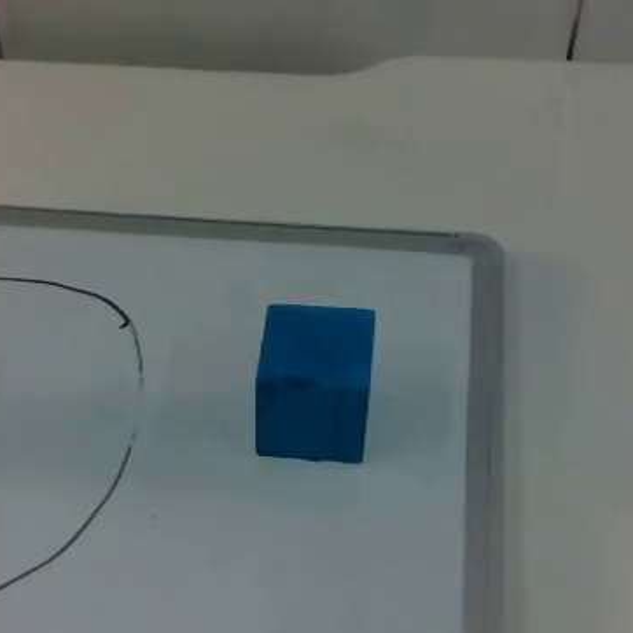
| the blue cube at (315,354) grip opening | 0.05m |
